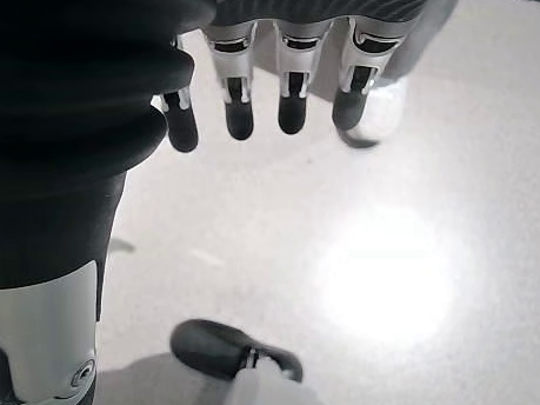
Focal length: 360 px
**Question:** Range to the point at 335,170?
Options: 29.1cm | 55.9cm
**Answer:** 55.9cm

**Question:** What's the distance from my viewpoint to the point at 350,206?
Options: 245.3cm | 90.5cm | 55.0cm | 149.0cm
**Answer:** 55.0cm

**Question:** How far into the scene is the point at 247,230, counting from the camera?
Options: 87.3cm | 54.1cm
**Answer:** 54.1cm

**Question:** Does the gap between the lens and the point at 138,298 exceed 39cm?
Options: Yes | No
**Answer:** Yes

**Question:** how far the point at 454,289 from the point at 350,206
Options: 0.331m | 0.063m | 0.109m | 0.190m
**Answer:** 0.190m

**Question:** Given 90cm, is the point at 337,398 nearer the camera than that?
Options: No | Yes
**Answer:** Yes

